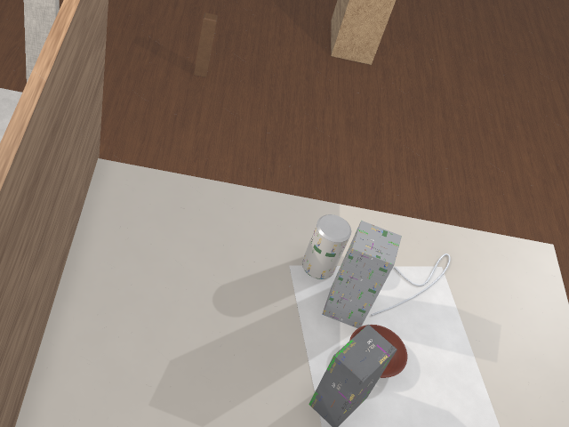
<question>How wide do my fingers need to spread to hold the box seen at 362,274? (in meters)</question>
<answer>0.08 meters</answer>
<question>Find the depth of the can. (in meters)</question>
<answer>1.38 meters</answer>
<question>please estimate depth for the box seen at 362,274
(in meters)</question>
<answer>1.29 meters</answer>
